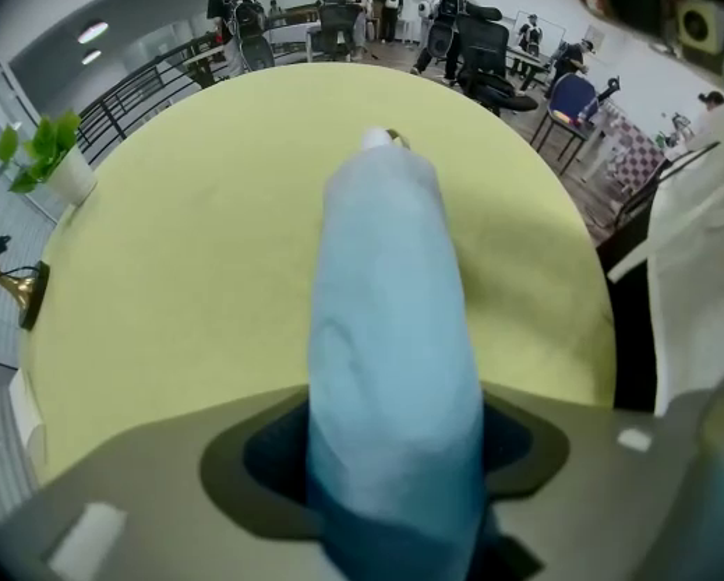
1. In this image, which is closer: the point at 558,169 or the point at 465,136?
the point at 465,136
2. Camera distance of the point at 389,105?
approximately 22.8 centimetres
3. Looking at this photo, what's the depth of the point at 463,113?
approximately 22.0 centimetres
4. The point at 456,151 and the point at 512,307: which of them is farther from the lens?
the point at 456,151
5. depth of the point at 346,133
approximately 20.1 centimetres
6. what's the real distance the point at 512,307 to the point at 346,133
approximately 23.7 centimetres
